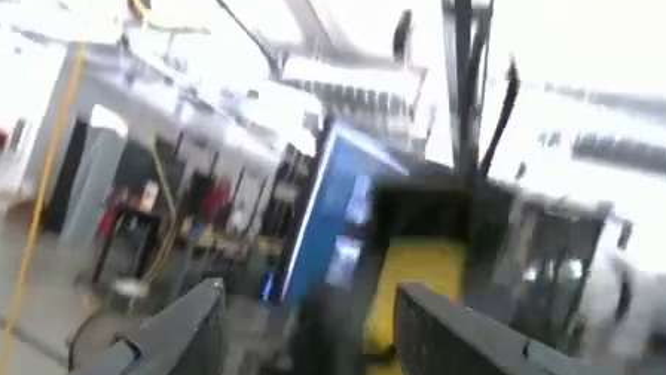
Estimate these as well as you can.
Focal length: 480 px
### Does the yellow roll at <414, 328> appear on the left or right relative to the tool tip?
Right.

